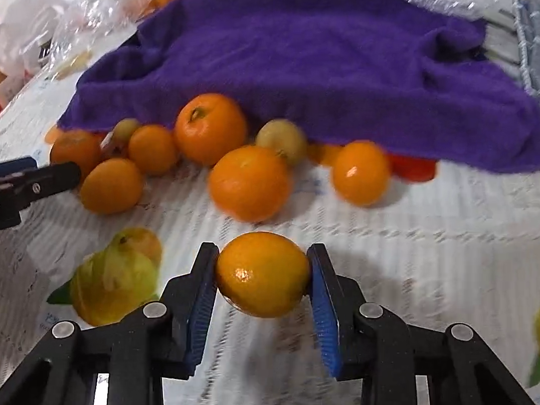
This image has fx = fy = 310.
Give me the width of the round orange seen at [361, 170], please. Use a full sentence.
The round orange seen at [361, 170] is roughly 2.9 cm across.
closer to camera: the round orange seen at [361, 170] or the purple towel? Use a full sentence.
In the comparison between the round orange seen at [361, 170] and the purple towel, the closer to the camera is the round orange.
